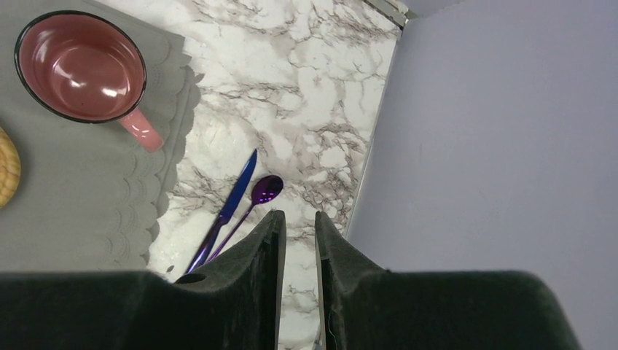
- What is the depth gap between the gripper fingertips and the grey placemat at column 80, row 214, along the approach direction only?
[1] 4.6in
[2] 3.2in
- 1
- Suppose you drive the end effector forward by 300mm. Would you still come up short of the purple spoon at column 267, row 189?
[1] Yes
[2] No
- 2
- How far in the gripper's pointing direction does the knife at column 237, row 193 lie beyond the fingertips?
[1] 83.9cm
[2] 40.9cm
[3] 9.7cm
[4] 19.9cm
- 4
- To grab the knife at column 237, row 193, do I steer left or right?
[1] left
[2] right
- 1
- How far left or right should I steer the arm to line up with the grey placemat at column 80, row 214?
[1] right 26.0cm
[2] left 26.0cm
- 2
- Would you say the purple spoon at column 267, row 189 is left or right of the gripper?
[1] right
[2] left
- 2
